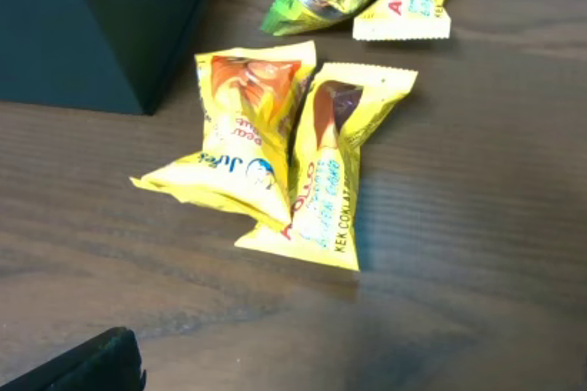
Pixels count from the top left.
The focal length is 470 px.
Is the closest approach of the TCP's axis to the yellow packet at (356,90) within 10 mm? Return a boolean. false
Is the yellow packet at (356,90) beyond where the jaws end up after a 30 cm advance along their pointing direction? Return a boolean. false
